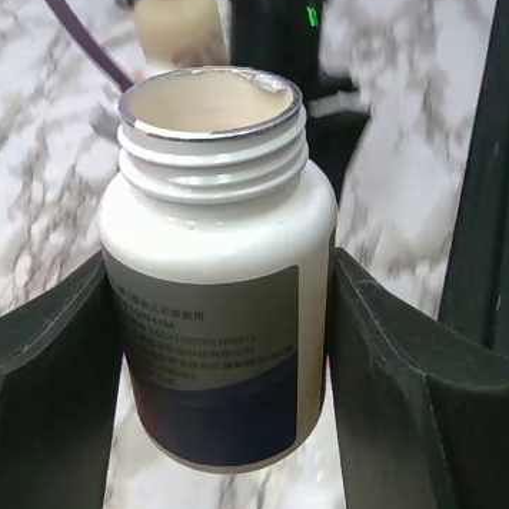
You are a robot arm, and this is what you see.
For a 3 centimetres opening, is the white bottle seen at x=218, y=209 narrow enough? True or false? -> False.
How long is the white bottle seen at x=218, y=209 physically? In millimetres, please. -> 89 millimetres.
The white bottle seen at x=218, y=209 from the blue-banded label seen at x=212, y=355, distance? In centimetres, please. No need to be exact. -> 3 centimetres.
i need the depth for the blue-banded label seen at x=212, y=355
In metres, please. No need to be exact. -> 0.11 metres.
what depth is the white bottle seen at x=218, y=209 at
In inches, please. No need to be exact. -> 4 inches.
